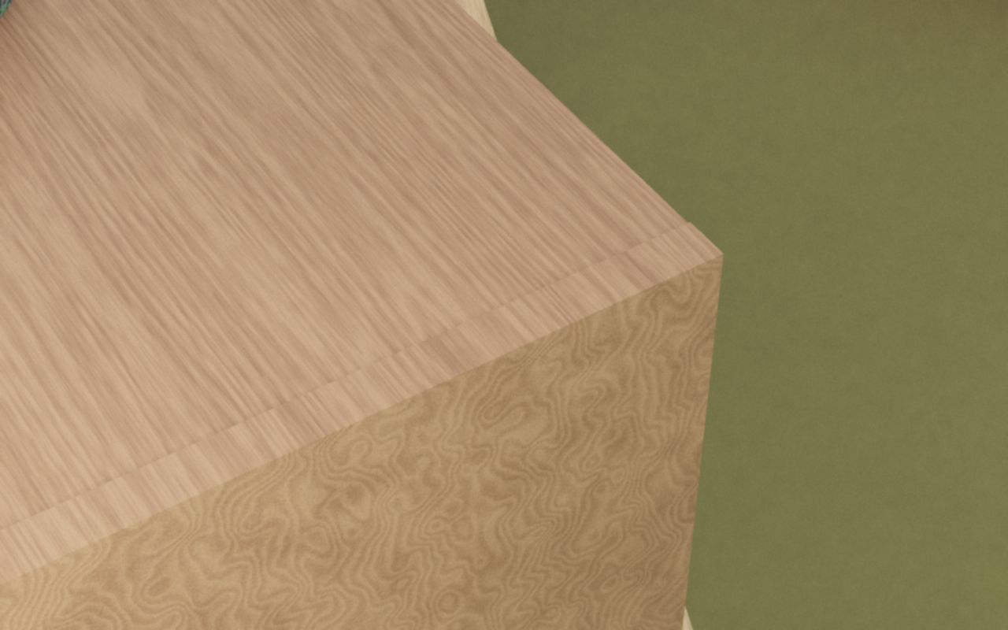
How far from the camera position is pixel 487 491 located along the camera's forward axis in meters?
0.659

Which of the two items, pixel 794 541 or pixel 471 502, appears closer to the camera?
pixel 471 502

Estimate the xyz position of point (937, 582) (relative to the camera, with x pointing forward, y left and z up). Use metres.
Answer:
(2.301, -0.477, -0.294)

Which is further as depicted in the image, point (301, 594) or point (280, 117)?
point (280, 117)

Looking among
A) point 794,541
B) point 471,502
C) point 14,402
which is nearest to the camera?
point 14,402

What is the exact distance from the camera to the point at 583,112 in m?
2.878

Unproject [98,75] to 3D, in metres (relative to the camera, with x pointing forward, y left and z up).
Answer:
(0.714, 0.138, 0.082)

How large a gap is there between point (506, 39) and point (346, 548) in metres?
2.404

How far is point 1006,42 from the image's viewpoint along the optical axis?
2.997 meters

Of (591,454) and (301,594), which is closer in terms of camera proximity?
(301,594)

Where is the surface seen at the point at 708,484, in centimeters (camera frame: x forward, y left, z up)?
(240.0, -23.4, -19.5)

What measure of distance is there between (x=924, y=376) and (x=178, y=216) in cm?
196.2

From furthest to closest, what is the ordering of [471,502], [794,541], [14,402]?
[794,541], [471,502], [14,402]

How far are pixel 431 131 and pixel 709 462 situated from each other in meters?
1.765

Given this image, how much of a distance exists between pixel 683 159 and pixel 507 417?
7.198 ft

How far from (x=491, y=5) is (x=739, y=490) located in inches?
38.22

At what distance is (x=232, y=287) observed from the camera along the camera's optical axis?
2.102 feet

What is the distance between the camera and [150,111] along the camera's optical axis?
70.1cm

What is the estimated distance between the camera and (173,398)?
1.993 ft

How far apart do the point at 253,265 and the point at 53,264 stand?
62mm

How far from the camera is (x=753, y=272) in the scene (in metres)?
2.653

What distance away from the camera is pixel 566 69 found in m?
2.945

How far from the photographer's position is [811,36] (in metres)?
3.003
